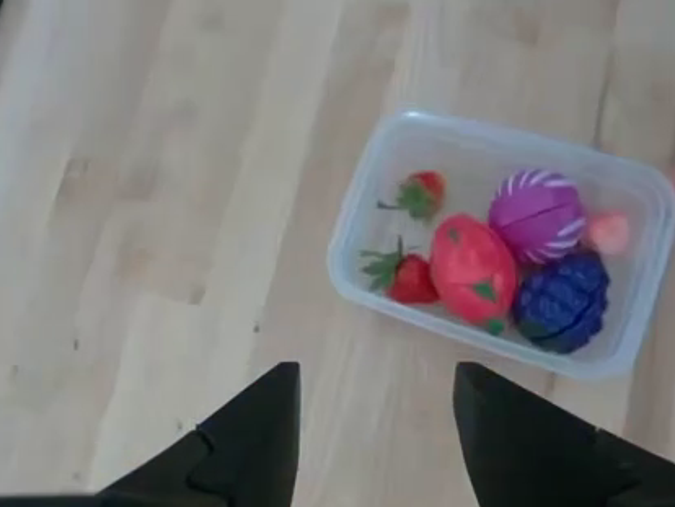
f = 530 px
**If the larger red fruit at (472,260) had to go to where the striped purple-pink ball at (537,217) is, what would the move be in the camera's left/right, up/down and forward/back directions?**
Right by 0.037 m / up by 0.024 m / forward by 0.001 m.

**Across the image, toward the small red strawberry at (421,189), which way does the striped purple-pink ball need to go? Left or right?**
Left.

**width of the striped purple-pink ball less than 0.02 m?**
Nope.

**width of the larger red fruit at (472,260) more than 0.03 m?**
Yep.

